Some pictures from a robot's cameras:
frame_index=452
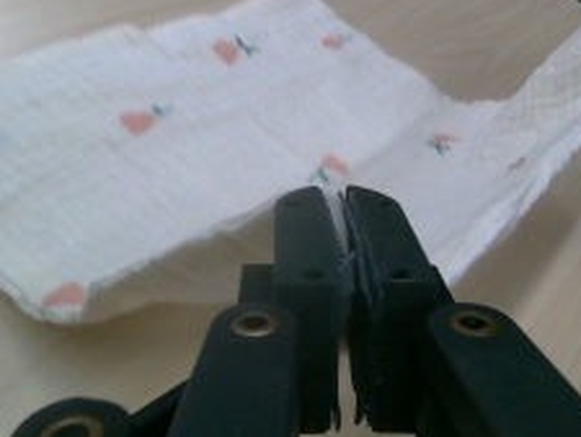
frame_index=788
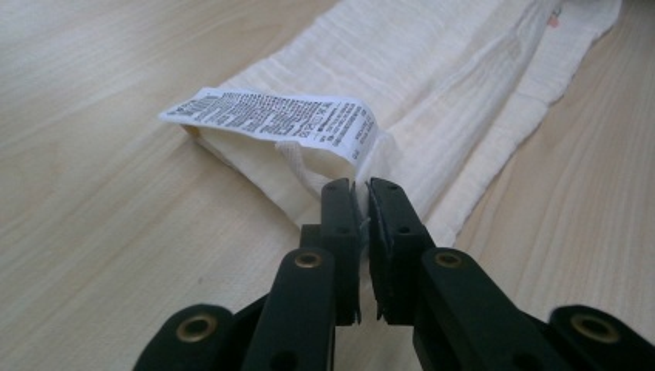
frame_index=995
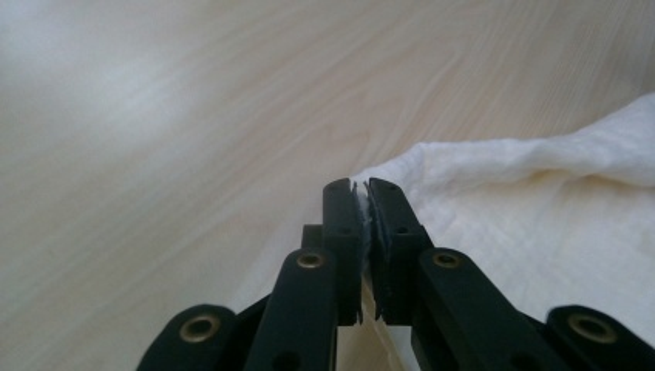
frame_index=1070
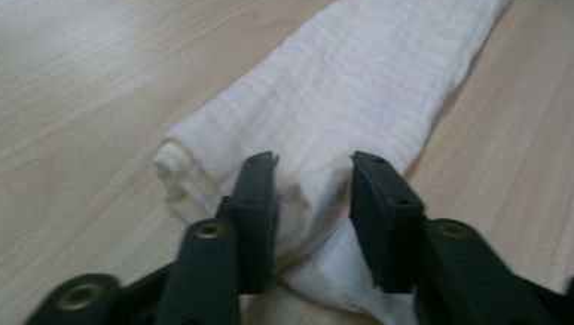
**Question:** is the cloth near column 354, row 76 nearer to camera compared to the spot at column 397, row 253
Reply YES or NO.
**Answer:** NO

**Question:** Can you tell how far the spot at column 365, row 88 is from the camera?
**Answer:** 128mm

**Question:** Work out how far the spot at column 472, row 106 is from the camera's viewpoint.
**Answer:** 155mm

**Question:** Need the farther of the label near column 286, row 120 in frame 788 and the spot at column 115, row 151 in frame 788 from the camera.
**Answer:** the spot at column 115, row 151 in frame 788

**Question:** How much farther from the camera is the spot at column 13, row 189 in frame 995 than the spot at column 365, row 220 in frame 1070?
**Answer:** 79mm

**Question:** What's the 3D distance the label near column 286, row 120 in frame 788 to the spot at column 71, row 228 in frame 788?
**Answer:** 95mm

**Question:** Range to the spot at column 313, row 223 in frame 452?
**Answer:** 95mm

